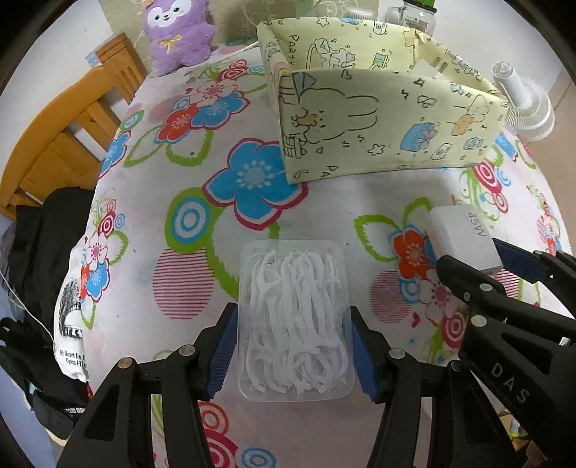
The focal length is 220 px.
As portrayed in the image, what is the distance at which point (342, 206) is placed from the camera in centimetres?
16.2

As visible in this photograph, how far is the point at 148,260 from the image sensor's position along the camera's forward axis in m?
0.16

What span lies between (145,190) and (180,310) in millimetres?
129

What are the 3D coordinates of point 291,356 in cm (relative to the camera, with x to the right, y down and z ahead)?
(0.1, 5.3, 10.2)

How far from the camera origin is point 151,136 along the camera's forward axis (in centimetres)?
21.0

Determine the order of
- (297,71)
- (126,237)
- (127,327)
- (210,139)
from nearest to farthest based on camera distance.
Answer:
(297,71), (127,327), (126,237), (210,139)

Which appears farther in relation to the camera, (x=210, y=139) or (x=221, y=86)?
(x=221, y=86)

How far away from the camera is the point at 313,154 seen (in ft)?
0.44

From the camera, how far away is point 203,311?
5.72 inches

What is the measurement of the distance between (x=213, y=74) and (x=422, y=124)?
31.3cm

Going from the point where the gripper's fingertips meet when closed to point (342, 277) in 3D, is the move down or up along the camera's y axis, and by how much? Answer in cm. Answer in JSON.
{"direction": "up", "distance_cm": 2.1}

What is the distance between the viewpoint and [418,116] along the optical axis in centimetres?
10.2

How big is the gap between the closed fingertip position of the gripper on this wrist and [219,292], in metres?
0.05

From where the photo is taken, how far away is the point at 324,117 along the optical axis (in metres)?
0.10

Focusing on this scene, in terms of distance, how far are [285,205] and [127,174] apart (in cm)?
19.5

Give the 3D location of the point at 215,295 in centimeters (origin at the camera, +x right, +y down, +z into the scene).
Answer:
(-5.3, 3.1, 14.9)

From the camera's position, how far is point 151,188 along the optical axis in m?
0.18

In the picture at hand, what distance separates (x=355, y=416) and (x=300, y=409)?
3.9 cm

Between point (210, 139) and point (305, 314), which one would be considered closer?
point (305, 314)

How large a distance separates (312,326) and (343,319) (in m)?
0.02

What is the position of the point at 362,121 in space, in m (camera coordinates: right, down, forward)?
(0.042, -0.076, 0.108)

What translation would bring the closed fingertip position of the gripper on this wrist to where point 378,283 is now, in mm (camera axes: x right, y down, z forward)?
(62, -12, 13)

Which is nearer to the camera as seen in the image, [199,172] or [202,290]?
[202,290]

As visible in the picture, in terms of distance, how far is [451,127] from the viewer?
0.11 metres

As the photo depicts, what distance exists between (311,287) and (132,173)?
0.23m

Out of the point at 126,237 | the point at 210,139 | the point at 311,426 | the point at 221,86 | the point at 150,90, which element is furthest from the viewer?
the point at 150,90

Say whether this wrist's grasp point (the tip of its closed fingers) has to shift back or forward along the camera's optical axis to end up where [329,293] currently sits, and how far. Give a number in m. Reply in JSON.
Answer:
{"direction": "back", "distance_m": 0.018}
